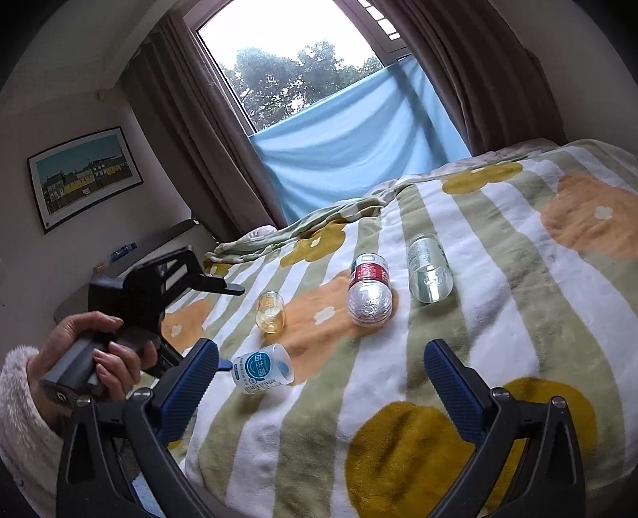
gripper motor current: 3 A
- How far off is the spot at pixel <272, 91> from the cup at pixel <262, 368>? Answer in cm. Round it. Tell me briefly.
- About 145 cm apart.
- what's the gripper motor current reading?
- The gripper motor current is 3 A.
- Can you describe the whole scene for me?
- A bed with a striped, flower-patterned cover has several clear or pale bottle- or cup-like containers lying on it. Behind it is a window with dark curtains and a light blue cloth across its lower part, and a framed picture hangs on the wall to the left. A hand holds a black gripper device at the left, and dark gripper jaws with blue pads reach in from the bottom.
- Please compute the straight-line distance between the spot at pixel <367, 271> and the spot at pixel <268, 121>. Answer in cm. Round it. Tell me briefly.
- Estimated: 129 cm.
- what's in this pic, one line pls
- A bedroom view of several small containers on a striped floral bedspread, with gripper jaws in the foreground and a hand holding another device at the left.
